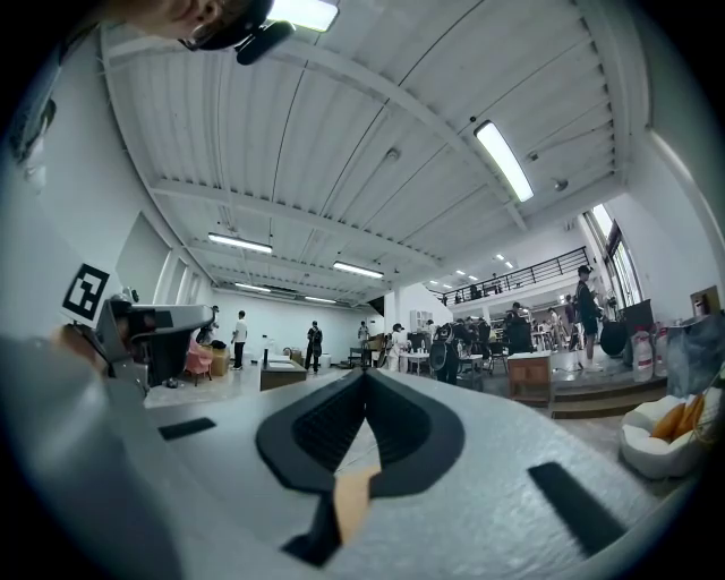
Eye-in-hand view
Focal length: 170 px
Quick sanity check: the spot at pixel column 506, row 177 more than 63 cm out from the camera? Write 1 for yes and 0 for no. 1
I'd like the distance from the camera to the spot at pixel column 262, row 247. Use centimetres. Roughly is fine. approximately 270 cm
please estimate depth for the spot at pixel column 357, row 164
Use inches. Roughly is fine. approximately 65 in
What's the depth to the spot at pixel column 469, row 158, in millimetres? approximately 1298 mm
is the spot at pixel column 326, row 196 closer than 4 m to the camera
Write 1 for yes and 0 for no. 1
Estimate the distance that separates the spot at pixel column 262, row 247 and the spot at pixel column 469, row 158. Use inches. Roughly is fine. approximately 127 in
